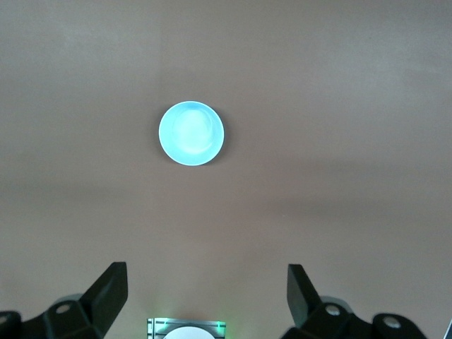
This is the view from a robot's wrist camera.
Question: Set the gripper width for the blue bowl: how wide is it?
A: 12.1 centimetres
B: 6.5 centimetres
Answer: A

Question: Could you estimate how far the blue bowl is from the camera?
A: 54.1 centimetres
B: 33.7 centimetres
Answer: A

